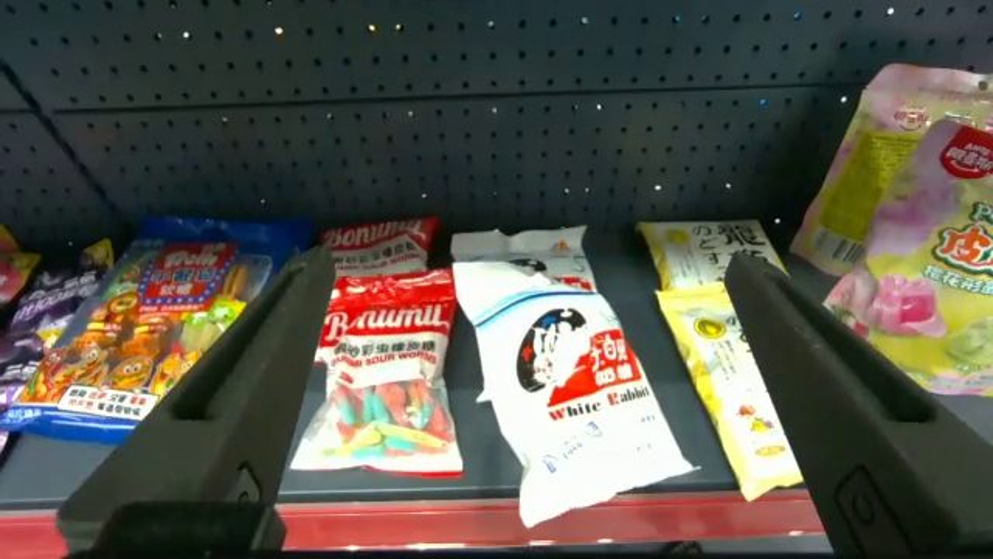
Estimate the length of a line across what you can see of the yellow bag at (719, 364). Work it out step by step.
Actual size: about 16.2 cm
Edges: (689, 289), (770, 487)
Apparent size = sqrt((770 - 689)^2 + (487 - 289)^2) = 214 px
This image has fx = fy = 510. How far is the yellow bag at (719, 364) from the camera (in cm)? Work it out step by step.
Distance from the camera = focal length * actual size / apparent size = 510 * 16.2 / 214 = 38.6 cm
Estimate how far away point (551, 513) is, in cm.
31.0
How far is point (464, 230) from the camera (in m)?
0.488
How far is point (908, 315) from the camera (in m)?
0.367
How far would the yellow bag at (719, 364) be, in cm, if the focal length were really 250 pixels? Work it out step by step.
Distance from the camera = focal length * actual size / apparent size = 250 * 16.2 / 214 = 18.9 cm
